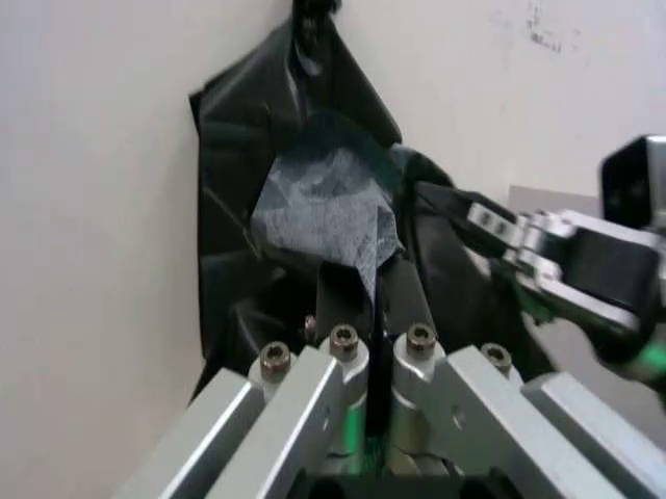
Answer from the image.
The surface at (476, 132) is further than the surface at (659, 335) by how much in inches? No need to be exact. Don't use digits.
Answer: Nineteen inches.
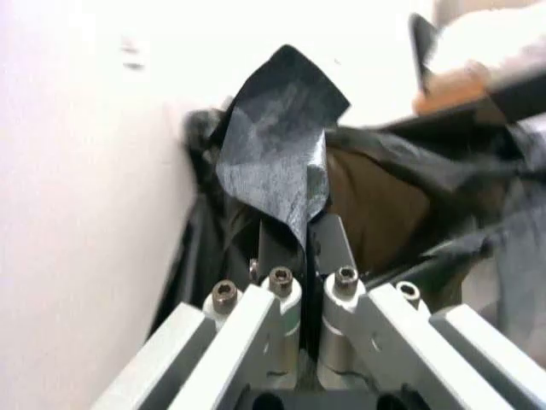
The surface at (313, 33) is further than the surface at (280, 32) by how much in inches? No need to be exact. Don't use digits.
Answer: Four inches.
